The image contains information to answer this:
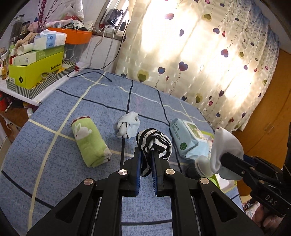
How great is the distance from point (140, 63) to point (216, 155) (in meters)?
0.608

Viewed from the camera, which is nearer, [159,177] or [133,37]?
[159,177]

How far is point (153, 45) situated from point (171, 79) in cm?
27.0

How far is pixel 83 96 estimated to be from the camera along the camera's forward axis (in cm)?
33.2

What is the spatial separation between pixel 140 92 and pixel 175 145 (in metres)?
0.301

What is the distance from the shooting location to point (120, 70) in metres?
0.569

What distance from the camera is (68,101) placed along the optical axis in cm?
28.3

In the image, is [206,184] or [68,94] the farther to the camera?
[68,94]

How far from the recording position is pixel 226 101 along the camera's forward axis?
825 millimetres

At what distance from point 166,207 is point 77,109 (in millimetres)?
340

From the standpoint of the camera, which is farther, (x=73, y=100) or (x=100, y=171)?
(x=73, y=100)

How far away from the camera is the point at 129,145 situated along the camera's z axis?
27.4 centimetres

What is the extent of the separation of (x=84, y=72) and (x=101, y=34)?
0.974 feet

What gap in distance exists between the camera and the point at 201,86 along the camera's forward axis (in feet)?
2.403

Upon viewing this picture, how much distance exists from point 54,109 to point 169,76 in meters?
0.663

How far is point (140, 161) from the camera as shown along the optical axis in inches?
3.71

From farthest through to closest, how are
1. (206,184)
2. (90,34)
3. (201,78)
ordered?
(201,78)
(90,34)
(206,184)

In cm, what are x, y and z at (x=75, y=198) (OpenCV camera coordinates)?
(-4.4, 4.8, 4.7)

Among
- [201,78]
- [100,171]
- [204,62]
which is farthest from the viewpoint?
[201,78]

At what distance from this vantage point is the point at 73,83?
0.354 meters

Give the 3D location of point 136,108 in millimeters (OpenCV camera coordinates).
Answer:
(-31, -50, 409)

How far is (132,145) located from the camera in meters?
0.280

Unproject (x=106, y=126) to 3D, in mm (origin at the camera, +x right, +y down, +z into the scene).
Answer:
(-102, 13, 286)
